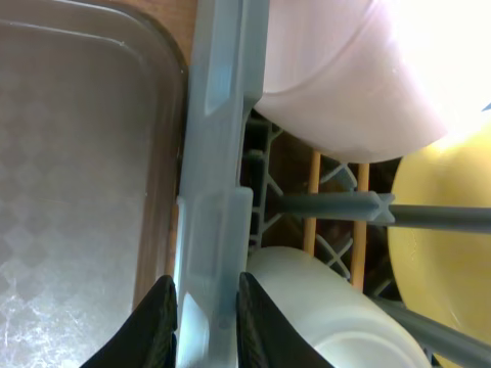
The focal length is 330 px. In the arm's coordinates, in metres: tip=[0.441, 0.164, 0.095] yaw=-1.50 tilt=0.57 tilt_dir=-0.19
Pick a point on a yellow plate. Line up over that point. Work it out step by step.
Yellow plate: pixel (460, 271)
Going straight down, the gripper lands at: (198, 304)
Error right in the picture ≈ 0.148 m
Error up in the picture ≈ -0.002 m
Picture right, in the arm's axes = (cos(yaw), sin(yaw)) = (cos(-1.50), sin(-1.50)) = (0.071, -0.997)
Picture up, in the arm's axes = (-sin(yaw), cos(yaw)) = (0.997, 0.071)
Move = error right · picture right + error up · picture up = 0.148 · (0.071, -0.997) + (-0.002) · (0.997, 0.071) = (0.009, -0.148) m
New position = tip + move = (0.441, 0.164) + (0.009, -0.148) = (0.450, 0.016) m
Distance to move = √(0.009² + (-0.148)²) = 0.148 m
Already lined up (within 0.02 m)? 0.148 ≥ 0.02, so no
